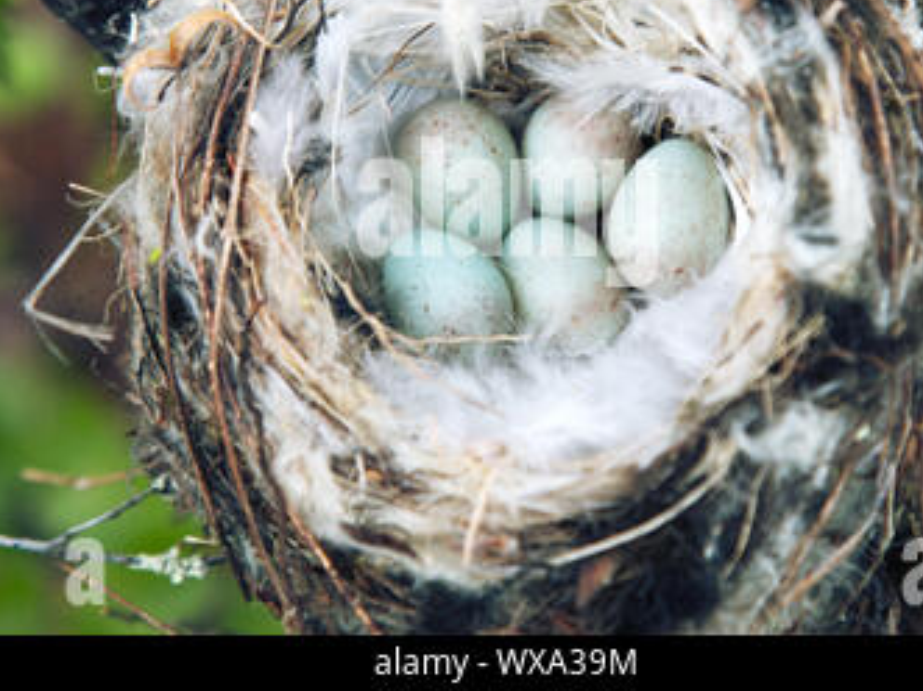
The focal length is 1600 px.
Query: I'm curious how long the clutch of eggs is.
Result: 4 cm
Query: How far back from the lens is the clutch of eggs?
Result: 21 cm
